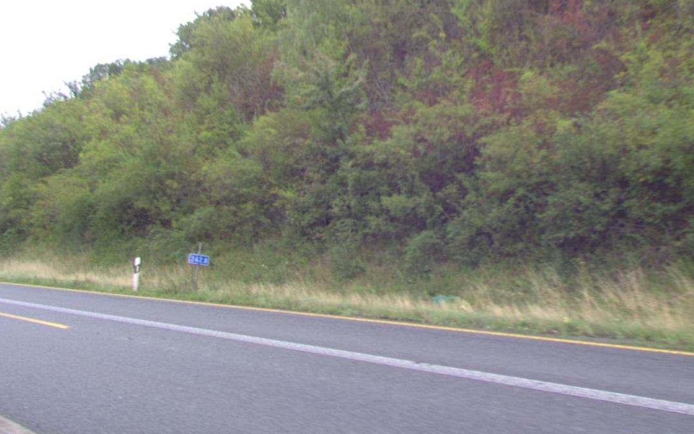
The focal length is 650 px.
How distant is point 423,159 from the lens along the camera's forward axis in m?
18.6

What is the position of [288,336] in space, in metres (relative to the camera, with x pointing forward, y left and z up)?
(10.38, 0.91, -1.84)

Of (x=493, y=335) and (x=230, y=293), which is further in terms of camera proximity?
(x=230, y=293)

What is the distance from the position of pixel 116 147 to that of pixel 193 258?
11.7 m

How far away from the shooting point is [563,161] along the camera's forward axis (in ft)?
50.5

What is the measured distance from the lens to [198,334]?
433 inches

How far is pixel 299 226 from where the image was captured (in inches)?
778

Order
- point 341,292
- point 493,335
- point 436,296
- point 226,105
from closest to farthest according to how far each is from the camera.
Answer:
point 493,335 < point 436,296 < point 341,292 < point 226,105

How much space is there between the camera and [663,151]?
36.5 ft

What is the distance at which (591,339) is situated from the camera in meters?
8.99

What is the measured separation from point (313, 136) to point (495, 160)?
27.8 feet

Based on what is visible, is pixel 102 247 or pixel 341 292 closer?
pixel 341 292

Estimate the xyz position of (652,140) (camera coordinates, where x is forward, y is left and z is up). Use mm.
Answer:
(11769, -5825, 1433)

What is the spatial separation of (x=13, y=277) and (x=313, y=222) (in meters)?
17.0

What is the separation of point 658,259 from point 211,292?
1154 cm

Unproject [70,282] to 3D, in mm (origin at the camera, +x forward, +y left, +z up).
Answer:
(27131, 10926, -2565)

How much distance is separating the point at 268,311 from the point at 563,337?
7.42 meters

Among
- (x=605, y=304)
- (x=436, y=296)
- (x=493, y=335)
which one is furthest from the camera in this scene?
(x=436, y=296)

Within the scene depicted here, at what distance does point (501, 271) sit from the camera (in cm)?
1399

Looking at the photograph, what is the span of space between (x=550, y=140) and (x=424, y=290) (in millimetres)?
4330

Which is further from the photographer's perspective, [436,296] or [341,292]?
[341,292]

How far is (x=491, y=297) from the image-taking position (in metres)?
12.5

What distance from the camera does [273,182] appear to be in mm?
21254
